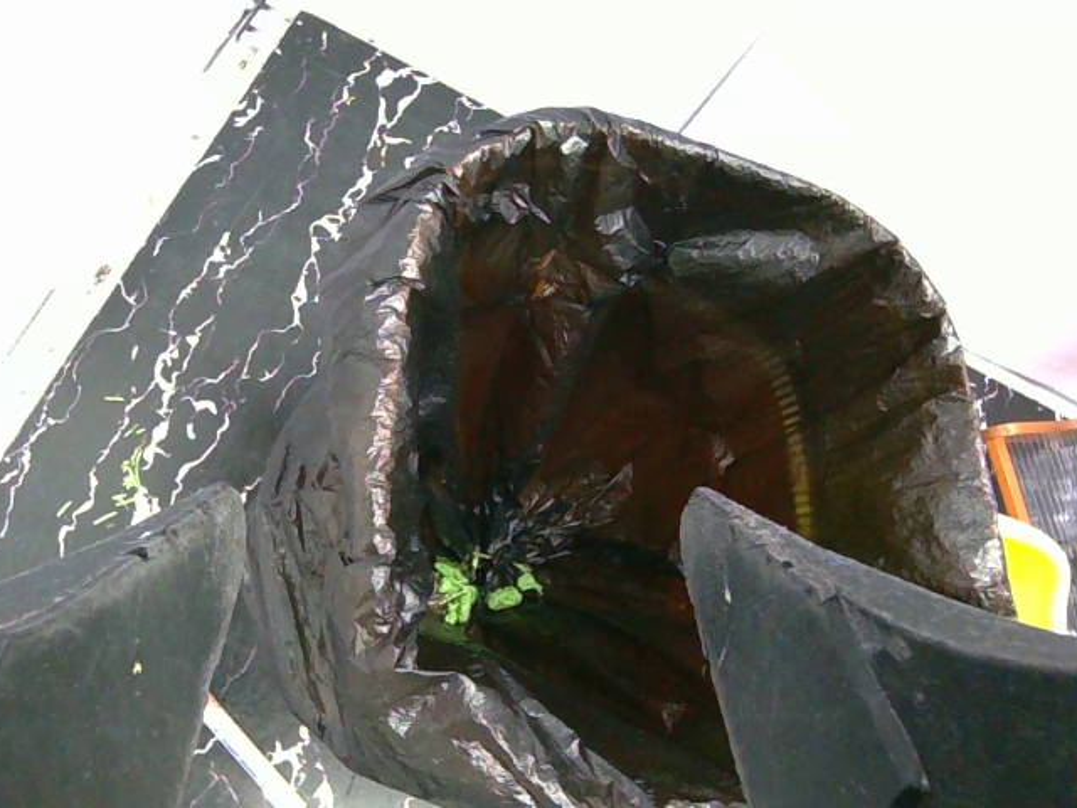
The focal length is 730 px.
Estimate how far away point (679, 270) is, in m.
0.350
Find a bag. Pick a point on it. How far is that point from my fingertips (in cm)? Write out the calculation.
Where the fingertips would meet: at (461, 498), depth ≈ 14.9 cm
Bag: at (636, 327), depth ≈ 39.4 cm
Forward = object depth − fingertip depth = 39.4 − 14.9 = 24.5 cm
Right of the fingertips ≈ 9.1 cm
Down from the fingertips ≈ -6.3 cm
Straight-line distance = √(forward² + right² + down²) = √(24.5² + 9.1² + (-6.3)²) = 26.9 cm
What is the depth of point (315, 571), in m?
0.228
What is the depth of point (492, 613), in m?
0.495
